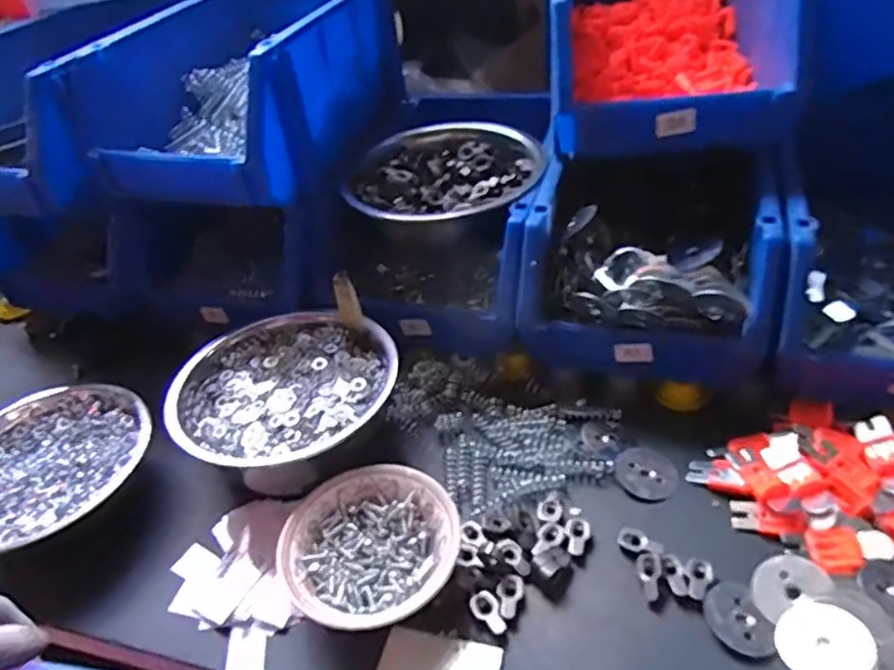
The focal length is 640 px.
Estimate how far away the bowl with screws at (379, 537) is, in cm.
44.8
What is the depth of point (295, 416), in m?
0.520
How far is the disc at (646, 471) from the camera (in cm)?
50.6
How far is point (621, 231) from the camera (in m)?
0.541
